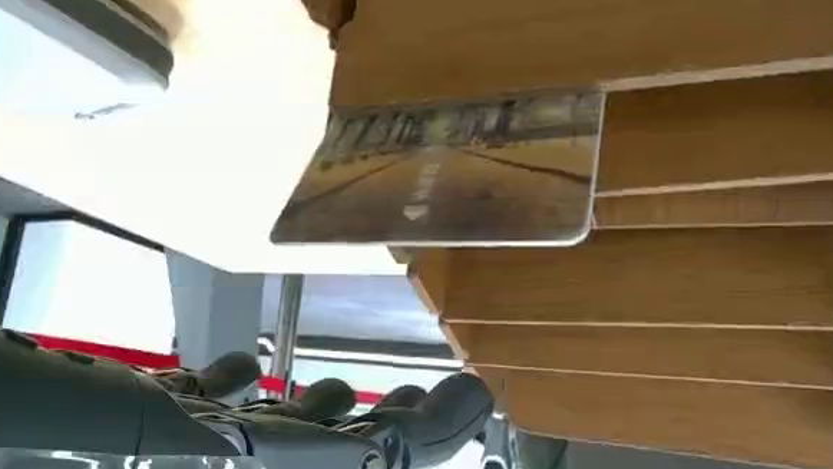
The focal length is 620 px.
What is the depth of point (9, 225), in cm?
368.0
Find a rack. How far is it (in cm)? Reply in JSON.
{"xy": [703, 300], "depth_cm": 15.9}
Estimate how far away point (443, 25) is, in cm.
12.8
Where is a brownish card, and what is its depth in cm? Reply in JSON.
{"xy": [446, 171], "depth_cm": 11.1}
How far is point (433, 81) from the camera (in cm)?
12.5
